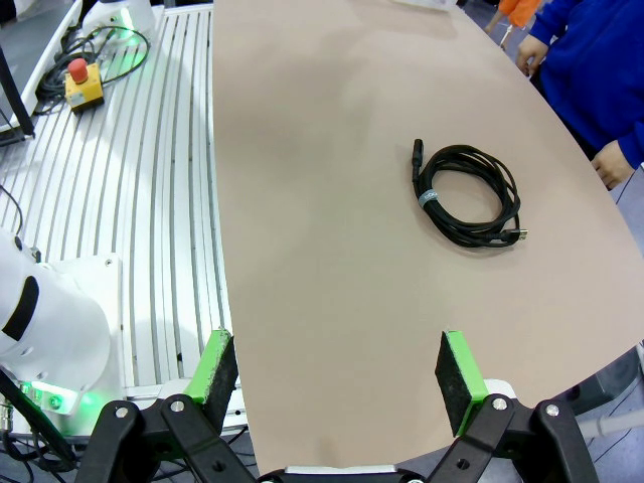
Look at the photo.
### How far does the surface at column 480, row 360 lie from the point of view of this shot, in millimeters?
Around 308 mm.

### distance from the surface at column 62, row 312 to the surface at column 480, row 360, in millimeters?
Around 419 mm.

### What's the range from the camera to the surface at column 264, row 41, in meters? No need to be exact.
Around 0.51 m.

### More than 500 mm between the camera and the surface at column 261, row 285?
No.

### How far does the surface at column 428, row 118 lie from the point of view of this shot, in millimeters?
Around 464 mm.

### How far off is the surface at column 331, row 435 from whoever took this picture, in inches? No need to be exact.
Around 10 in.

